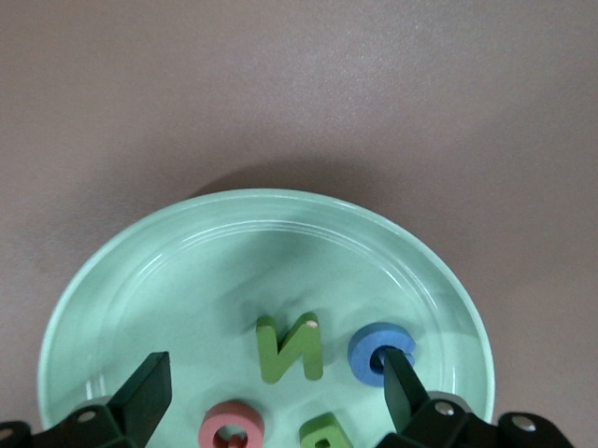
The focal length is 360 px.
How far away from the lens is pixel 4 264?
16.8cm

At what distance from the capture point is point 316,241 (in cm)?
16.1

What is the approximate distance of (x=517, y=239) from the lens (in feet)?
0.549

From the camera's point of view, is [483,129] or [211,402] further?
[211,402]

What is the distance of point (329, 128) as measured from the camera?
0.507 feet

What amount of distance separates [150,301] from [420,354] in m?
0.131

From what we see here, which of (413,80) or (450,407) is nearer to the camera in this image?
(450,407)

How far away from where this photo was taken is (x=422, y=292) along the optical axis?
0.533ft

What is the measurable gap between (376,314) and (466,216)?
0.203 ft

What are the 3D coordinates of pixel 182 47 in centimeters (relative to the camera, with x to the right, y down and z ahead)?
(-4.8, -7.3, 14.6)

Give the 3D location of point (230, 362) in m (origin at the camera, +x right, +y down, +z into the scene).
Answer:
(-0.035, 0.068, 0.179)

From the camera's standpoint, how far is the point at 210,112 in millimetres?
153

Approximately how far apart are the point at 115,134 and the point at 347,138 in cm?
10.0

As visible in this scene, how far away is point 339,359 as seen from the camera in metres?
0.179

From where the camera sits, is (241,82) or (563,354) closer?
(241,82)

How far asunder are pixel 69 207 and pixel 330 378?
0.485ft

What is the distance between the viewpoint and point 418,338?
173 mm
